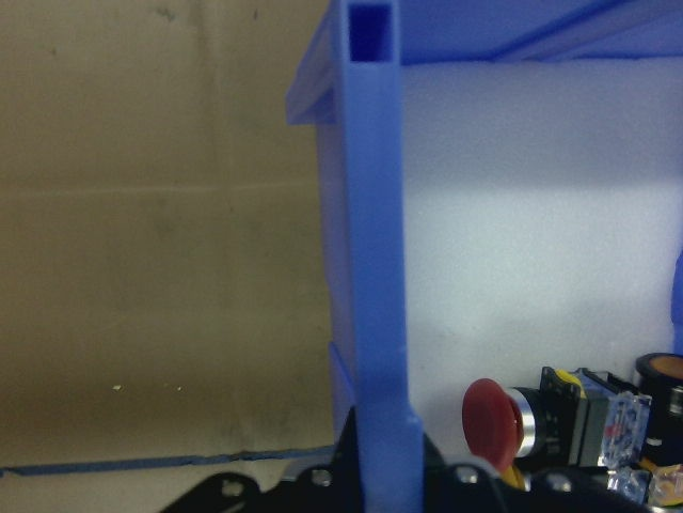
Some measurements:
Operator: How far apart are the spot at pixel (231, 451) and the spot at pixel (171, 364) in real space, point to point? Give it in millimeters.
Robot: 278 millimeters
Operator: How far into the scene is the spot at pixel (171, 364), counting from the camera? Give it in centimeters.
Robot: 38.5 centimeters
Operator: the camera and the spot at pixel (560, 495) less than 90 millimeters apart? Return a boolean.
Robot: False
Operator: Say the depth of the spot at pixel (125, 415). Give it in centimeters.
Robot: 39.2 centimeters
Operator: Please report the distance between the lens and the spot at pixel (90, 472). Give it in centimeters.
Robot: 40.2 centimeters
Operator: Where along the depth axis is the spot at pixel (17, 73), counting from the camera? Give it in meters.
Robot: 0.328 meters
